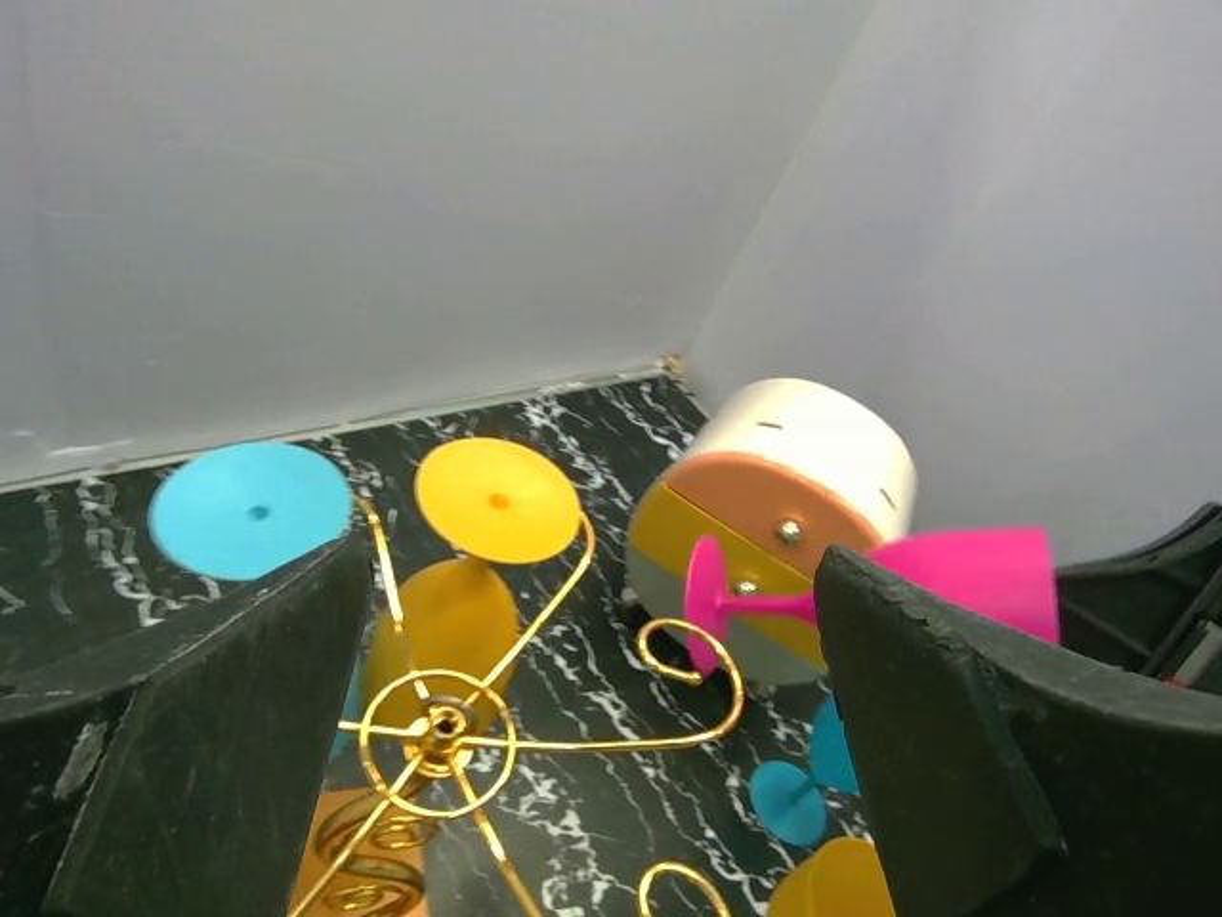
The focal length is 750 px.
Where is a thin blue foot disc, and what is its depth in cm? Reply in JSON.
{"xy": [249, 507], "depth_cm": 30.2}
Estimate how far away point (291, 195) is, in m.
0.623
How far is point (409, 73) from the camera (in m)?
0.610
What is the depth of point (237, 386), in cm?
71.9
